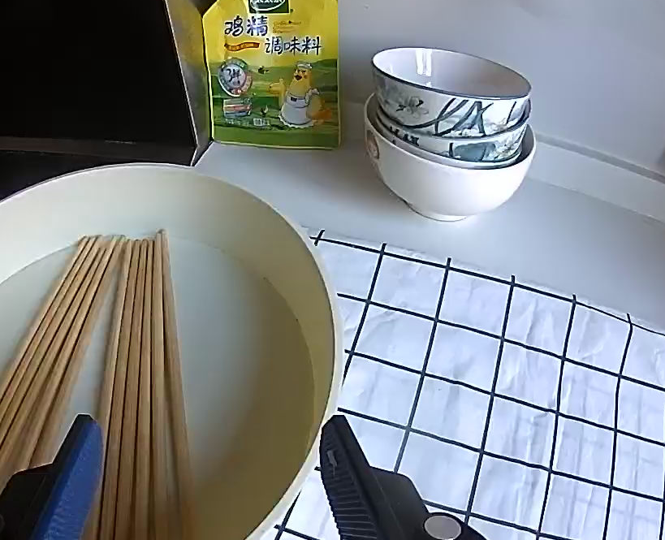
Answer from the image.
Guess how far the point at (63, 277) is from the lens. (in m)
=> 0.315 m.
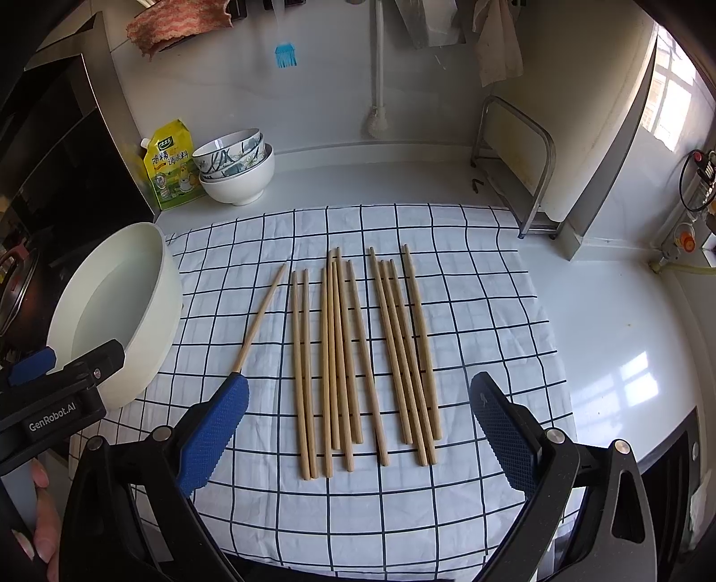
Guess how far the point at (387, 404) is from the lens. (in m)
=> 0.252 m.
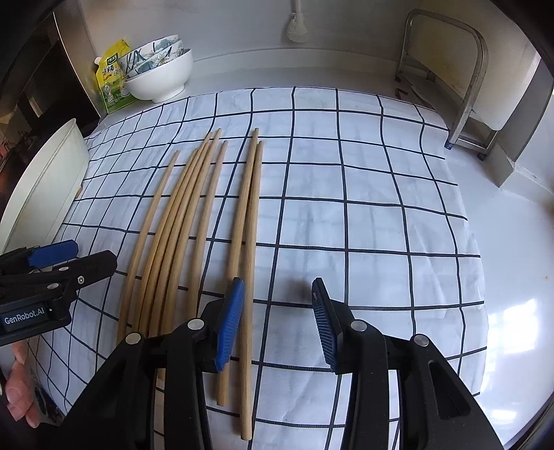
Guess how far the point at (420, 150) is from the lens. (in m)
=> 0.180 m.
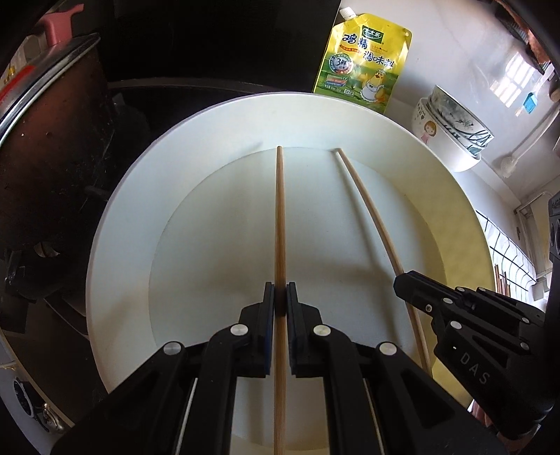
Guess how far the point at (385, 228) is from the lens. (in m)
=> 0.177 m.
